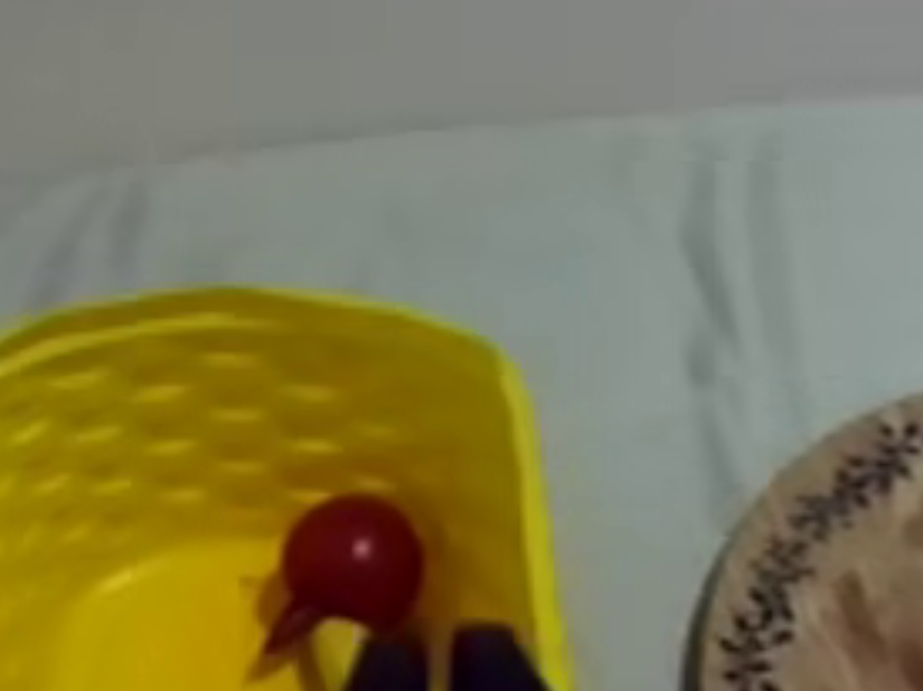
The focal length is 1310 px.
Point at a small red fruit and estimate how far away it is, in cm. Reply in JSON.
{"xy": [354, 555], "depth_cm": 41.6}
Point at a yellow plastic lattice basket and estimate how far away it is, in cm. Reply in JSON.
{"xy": [1, 642], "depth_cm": 39.8}
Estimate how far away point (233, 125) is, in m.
0.67
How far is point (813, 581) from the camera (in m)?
0.43
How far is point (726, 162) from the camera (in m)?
0.64
